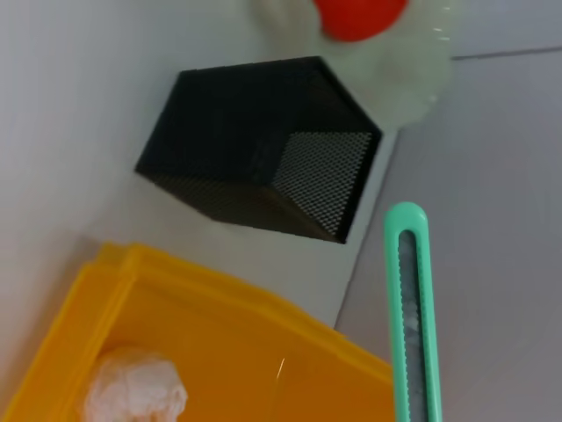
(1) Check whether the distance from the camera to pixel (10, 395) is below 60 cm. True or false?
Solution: True.
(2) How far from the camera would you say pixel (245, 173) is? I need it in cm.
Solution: About 24.9 cm.
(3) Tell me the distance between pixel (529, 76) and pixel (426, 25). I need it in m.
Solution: About 0.099 m.
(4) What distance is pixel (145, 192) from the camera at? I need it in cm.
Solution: About 31.8 cm.
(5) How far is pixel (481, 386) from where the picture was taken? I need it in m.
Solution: About 0.381 m.
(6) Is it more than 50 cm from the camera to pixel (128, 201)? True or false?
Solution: False.
